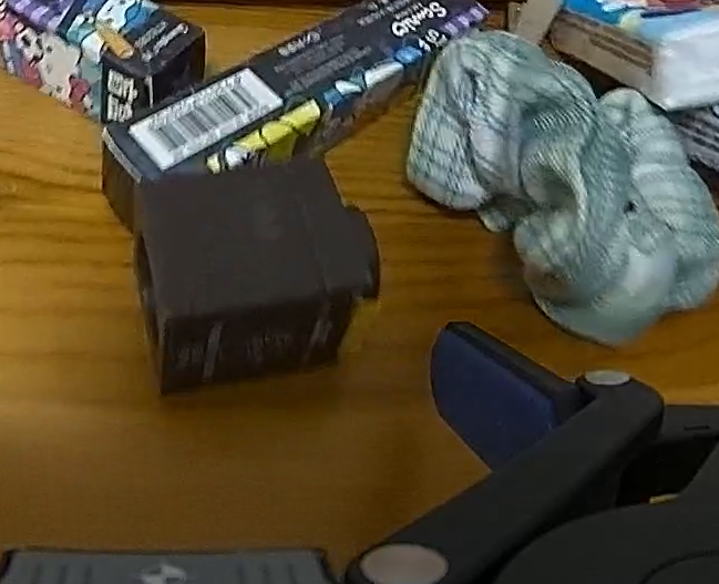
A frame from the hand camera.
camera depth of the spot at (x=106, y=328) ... 6.7 in
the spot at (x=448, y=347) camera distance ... 5.6 in
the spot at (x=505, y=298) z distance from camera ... 7.7 in
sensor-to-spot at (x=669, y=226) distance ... 7.6 in
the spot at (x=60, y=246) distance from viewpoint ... 7.0 in
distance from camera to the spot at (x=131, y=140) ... 6.6 in
